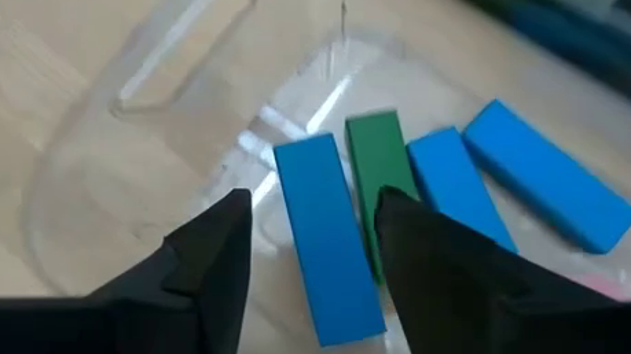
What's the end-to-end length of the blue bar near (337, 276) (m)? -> 0.087 metres
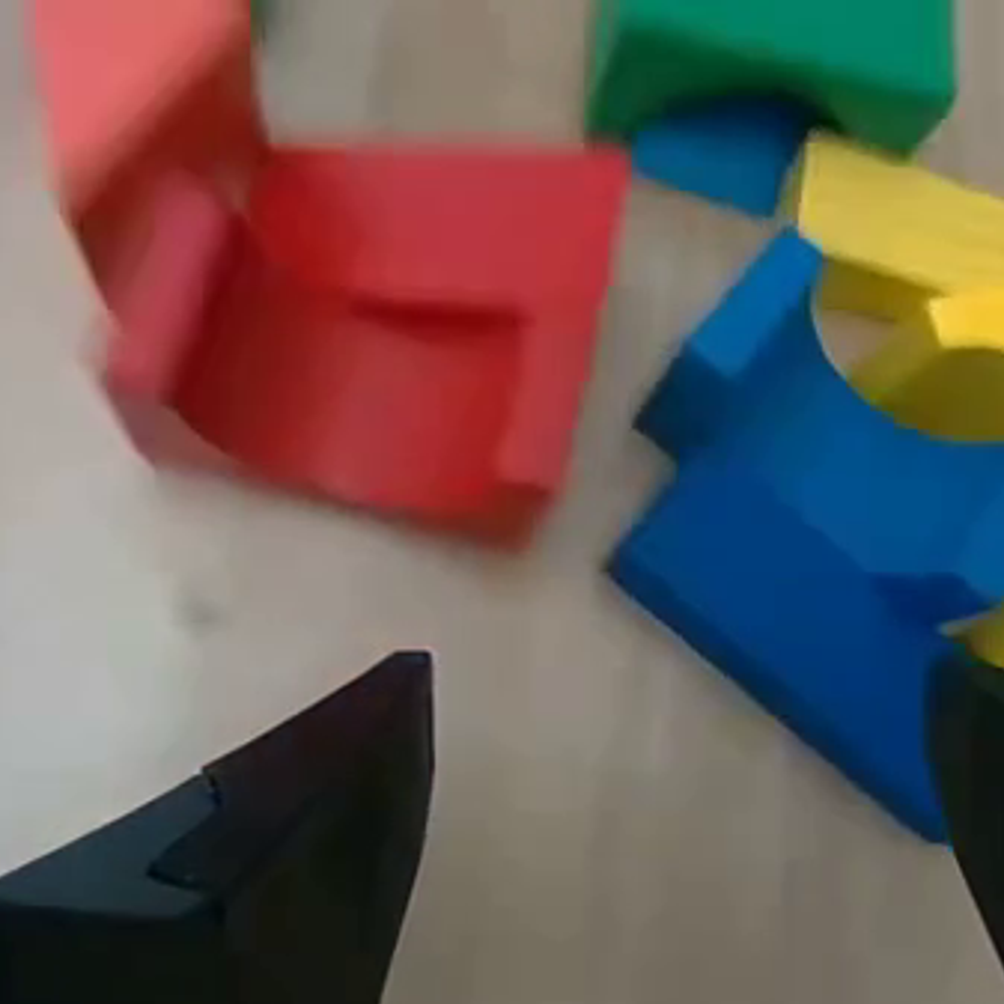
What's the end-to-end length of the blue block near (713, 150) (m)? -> 0.025 metres
